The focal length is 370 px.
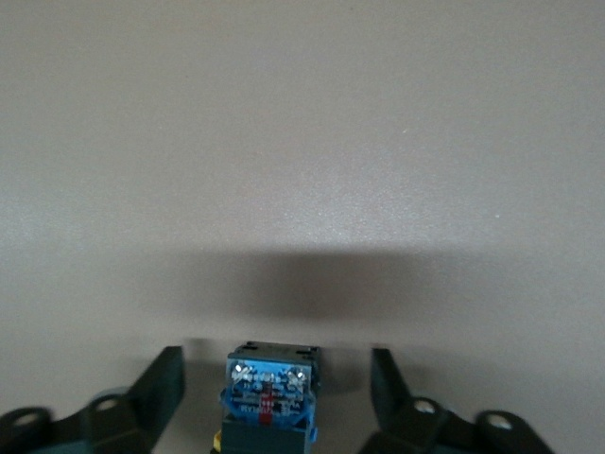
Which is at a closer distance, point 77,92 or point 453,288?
point 453,288

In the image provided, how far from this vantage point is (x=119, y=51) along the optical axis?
18.3cm

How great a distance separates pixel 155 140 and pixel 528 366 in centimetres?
19.7

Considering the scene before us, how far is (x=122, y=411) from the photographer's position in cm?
10.7

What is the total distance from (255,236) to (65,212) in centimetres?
9.8

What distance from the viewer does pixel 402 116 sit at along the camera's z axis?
0.542ft

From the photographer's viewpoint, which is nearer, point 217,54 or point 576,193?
point 576,193

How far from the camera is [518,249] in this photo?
0.511 ft

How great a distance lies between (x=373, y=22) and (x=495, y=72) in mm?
60

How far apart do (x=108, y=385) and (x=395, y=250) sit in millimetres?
149

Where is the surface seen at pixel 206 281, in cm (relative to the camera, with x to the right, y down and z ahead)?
(-4.6, 2.5, 17.0)

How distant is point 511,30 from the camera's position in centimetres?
16.2

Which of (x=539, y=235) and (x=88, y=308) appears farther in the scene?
(x=88, y=308)

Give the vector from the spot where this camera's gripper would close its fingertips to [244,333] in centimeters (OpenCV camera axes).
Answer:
(-1.7, -1.2, 0.3)

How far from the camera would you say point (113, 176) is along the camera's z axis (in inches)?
7.05

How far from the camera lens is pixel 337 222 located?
0.165 metres

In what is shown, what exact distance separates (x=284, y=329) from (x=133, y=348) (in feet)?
0.239

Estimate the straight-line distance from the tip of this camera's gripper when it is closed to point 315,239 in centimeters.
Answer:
5.7

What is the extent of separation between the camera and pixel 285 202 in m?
0.169

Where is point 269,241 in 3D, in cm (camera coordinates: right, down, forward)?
(-1.6, 0.6, 16.8)

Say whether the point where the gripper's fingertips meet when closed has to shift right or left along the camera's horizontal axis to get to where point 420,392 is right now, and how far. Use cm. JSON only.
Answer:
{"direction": "right", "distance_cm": 6.0}

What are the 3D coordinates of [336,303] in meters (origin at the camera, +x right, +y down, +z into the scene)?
(0.014, 0.033, 0.163)

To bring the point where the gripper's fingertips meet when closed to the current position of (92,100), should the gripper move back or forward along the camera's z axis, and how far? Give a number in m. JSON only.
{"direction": "forward", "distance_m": 0.019}

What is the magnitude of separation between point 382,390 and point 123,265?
13.0 cm

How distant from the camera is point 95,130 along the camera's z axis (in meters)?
0.182
